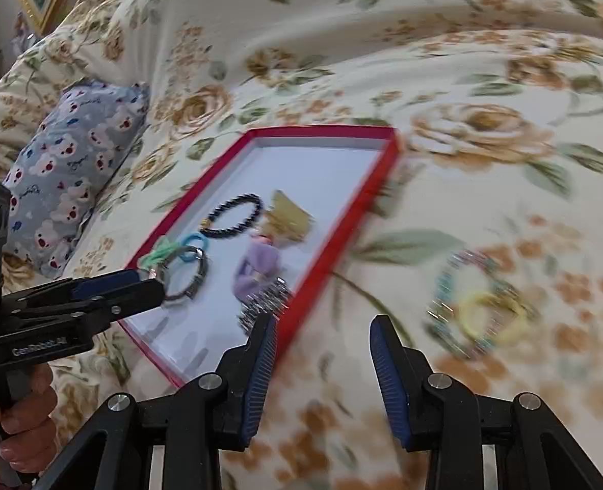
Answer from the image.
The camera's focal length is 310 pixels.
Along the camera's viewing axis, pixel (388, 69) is 15.4 in out.
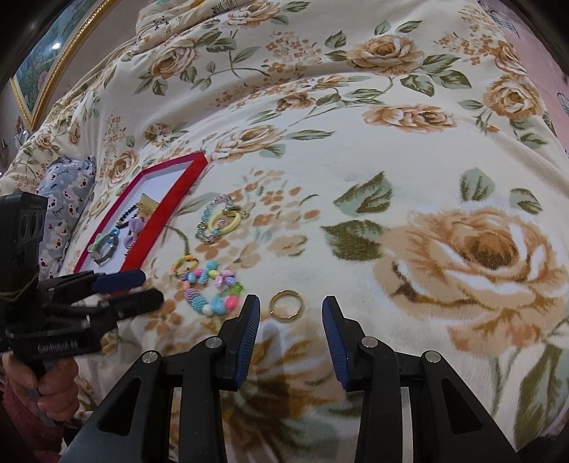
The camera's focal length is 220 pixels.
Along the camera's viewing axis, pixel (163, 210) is 11.0 in out.
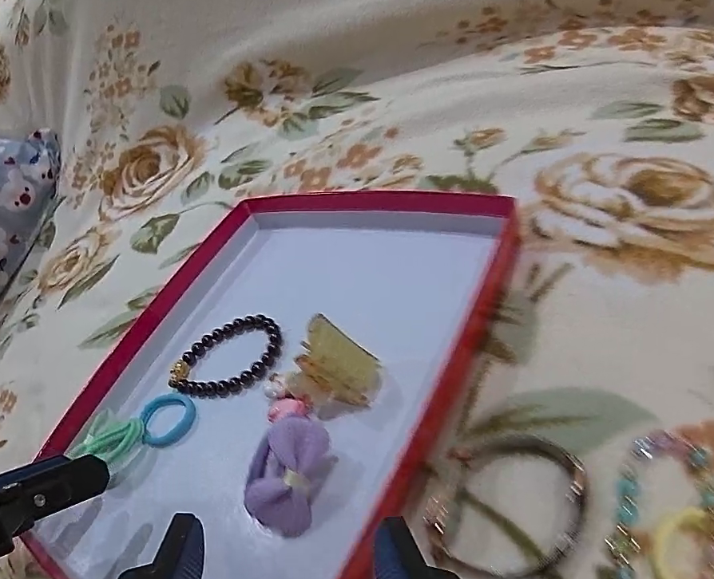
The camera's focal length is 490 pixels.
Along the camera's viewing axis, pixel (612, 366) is 7.5 in out.
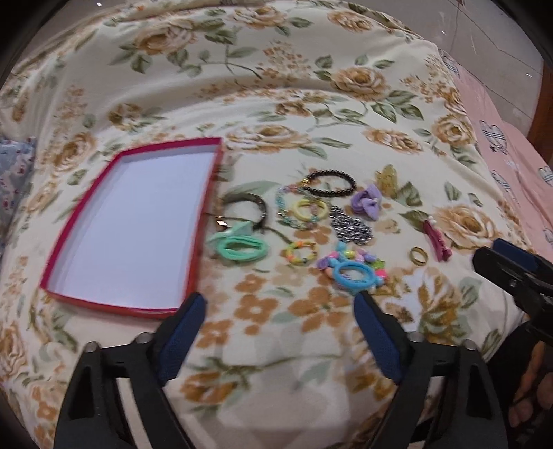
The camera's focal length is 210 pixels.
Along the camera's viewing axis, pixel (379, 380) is 4.6 in out.
